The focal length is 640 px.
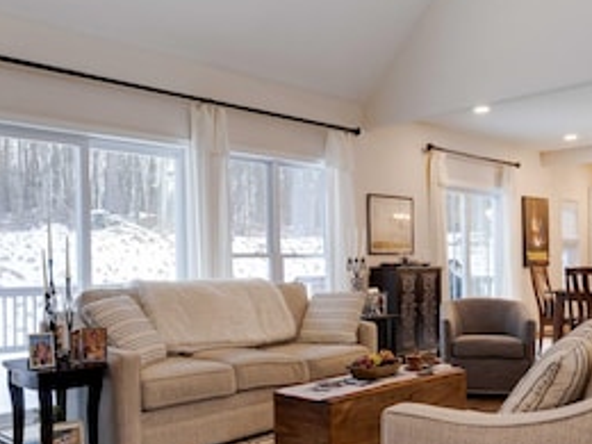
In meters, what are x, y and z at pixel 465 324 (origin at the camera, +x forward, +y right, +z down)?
(5.31, 1.40, 0.87)

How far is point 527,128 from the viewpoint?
25.5ft

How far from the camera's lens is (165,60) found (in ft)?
17.5

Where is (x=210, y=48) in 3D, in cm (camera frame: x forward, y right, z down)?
(549, -72, -142)

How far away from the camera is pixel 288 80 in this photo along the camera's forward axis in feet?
20.4

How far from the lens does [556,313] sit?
6.30 metres

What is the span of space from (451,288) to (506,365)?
3.05m

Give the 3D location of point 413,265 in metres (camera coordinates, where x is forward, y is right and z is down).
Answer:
(6.84, 1.24, 0.48)

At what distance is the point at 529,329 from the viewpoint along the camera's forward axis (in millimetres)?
5024

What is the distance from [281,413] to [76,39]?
323cm

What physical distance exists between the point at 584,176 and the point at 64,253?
8719 mm

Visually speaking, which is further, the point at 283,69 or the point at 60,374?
the point at 283,69

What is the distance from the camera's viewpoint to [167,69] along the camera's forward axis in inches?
210

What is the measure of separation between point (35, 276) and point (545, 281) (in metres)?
6.53

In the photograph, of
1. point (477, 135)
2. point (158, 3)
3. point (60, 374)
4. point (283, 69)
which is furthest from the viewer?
point (477, 135)

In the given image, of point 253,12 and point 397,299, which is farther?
point 397,299

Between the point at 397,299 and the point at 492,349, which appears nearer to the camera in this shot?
the point at 492,349

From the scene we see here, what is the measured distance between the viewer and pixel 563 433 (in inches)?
58.8

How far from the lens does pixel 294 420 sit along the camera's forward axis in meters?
3.02

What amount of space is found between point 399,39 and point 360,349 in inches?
134

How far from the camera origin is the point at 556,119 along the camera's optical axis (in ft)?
23.7

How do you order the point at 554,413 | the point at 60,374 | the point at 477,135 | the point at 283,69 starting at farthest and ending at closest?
the point at 477,135 → the point at 283,69 → the point at 60,374 → the point at 554,413

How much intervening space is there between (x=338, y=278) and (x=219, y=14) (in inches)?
108
